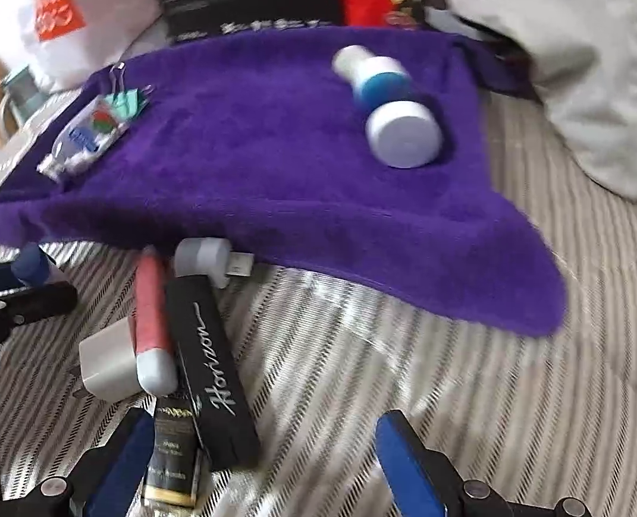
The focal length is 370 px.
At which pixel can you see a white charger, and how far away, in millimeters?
(107, 363), 124 millimeters

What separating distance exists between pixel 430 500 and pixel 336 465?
58 millimetres

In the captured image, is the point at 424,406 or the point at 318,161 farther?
the point at 318,161

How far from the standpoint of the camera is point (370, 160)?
0.199 metres

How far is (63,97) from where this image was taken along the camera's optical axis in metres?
0.388

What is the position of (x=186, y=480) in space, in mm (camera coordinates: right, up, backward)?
(-47, -80, -109)

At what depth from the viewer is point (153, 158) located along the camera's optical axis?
0.756 feet

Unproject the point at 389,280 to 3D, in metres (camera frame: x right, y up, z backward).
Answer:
(0.029, -0.008, -0.146)

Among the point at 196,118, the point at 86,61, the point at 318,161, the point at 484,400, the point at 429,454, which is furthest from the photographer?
the point at 86,61

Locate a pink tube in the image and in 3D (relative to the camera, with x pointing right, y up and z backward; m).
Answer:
[153, 324], at (-0.066, -0.025, -0.133)

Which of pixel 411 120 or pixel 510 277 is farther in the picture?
pixel 411 120

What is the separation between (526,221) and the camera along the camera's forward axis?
129mm

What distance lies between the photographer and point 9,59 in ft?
1.791

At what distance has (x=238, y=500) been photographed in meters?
0.111

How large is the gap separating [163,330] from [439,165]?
0.529ft

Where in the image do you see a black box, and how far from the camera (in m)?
(214, 372), 0.125 m

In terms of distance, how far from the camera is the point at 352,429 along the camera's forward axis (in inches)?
4.89

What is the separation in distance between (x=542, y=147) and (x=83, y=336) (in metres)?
0.304

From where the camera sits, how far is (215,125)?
24.1cm

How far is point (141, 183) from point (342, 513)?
218 mm
